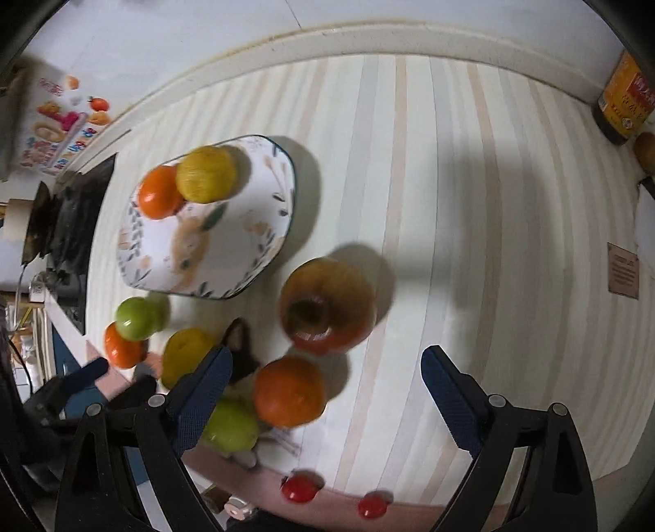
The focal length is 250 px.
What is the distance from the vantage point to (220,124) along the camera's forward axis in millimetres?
263

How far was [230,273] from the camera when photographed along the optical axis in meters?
0.215

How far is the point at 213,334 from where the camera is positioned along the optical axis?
0.231 meters

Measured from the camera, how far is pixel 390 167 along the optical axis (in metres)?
0.197

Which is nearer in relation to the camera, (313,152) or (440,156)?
(440,156)

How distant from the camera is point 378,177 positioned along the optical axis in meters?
0.199

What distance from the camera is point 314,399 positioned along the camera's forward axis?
154 millimetres

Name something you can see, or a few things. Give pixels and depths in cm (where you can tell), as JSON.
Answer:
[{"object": "red apple", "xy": [327, 305], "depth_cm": 14.1}, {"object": "patterned oval plate", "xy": [263, 228], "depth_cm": 21.4}, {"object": "dark sauce bottle", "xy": [623, 102]}]

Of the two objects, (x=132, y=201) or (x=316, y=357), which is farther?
(x=132, y=201)

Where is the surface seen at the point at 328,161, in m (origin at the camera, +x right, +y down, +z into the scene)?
(0.002, -0.106, 0.213)

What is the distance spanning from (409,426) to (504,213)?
190 mm

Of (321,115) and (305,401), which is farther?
(321,115)

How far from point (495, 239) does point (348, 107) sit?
0.611 ft

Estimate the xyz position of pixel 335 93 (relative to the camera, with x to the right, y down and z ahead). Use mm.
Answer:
(10, -199, 219)

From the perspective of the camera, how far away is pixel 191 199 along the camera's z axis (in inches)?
7.98

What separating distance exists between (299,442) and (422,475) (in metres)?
0.117

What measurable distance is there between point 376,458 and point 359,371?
85 millimetres

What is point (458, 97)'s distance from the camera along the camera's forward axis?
181 millimetres
